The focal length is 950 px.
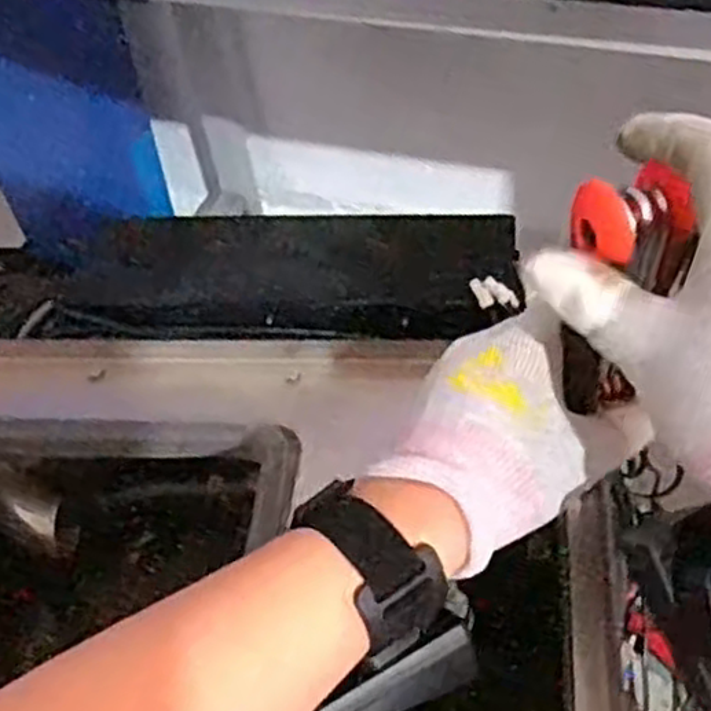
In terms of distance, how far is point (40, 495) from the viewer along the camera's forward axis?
502mm

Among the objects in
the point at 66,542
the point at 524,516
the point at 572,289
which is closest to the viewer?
the point at 572,289

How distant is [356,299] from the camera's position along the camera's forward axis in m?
0.572

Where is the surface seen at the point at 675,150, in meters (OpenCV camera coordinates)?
(0.105, -0.067, 0.315)

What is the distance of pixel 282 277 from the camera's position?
0.589m

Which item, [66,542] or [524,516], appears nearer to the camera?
[524,516]

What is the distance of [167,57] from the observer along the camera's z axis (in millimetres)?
1346

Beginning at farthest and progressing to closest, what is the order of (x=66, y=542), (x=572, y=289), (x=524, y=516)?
(x=66, y=542) > (x=524, y=516) > (x=572, y=289)

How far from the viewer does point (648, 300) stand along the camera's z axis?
30.7cm

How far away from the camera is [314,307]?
0.579m

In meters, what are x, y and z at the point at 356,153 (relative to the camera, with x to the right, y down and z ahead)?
(0.004, -0.299, 1.465)

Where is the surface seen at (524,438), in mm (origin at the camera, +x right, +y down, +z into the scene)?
(64, 31, 354)

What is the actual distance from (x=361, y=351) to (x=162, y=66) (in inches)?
37.42

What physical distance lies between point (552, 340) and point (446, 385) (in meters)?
0.047

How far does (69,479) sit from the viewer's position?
1.663 feet

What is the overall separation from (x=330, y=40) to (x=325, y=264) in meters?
0.860

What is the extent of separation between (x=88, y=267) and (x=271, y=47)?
0.822m

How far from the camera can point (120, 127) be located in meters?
1.379

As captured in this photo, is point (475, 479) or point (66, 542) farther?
point (66, 542)

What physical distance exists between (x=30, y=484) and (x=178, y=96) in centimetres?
98.6

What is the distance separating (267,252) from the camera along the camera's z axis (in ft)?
1.946

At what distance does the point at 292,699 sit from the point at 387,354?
0.785ft

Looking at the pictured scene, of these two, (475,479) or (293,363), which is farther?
(293,363)
